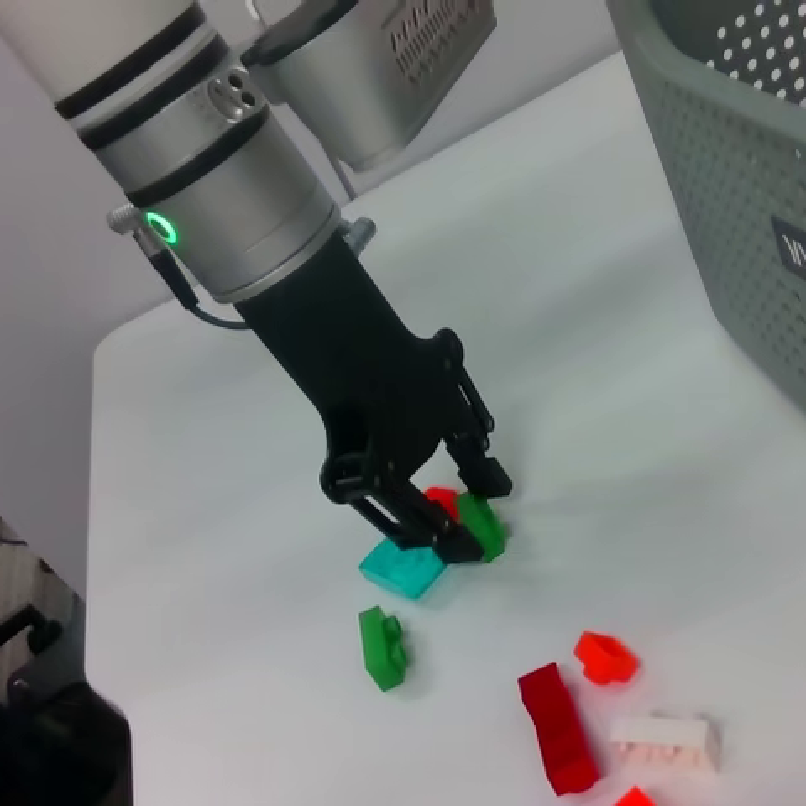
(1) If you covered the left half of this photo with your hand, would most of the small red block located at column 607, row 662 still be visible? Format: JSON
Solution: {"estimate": "yes"}
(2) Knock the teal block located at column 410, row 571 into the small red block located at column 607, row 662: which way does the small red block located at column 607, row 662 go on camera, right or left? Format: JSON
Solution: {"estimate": "right"}
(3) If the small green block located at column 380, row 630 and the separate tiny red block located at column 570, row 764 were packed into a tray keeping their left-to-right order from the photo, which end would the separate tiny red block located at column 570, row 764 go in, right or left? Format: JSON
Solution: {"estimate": "right"}
